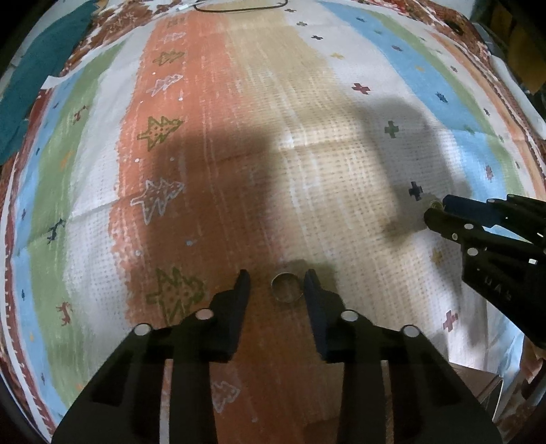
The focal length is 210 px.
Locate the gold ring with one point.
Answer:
(435,204)

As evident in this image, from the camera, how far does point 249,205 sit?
0.425ft

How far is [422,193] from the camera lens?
0.138m

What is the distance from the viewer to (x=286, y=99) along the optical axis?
15.2 cm

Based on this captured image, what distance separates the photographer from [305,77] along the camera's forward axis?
16.1cm

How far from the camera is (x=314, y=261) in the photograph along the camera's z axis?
12.4 cm

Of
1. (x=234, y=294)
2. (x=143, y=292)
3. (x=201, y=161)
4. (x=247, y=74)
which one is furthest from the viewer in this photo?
(x=247, y=74)

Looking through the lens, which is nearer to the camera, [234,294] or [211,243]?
[234,294]

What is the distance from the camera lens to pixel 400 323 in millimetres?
116

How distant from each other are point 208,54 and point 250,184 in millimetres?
181

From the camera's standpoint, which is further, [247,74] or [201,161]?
[247,74]

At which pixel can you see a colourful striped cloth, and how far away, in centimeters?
(238, 136), 14.1 centimeters

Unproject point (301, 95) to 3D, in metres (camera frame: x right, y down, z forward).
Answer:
(0.021, -0.111, 0.154)

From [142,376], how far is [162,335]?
0.023 metres

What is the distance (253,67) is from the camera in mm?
162

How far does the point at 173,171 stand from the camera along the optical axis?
0.132 m

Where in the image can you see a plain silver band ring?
[286, 288]

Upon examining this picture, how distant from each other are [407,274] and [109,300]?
0.701 feet

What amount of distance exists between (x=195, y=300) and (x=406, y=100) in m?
0.261

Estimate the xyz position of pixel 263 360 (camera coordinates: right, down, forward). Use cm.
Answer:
(-0.8, 8.1, 10.7)

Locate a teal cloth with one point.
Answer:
(44, 68)
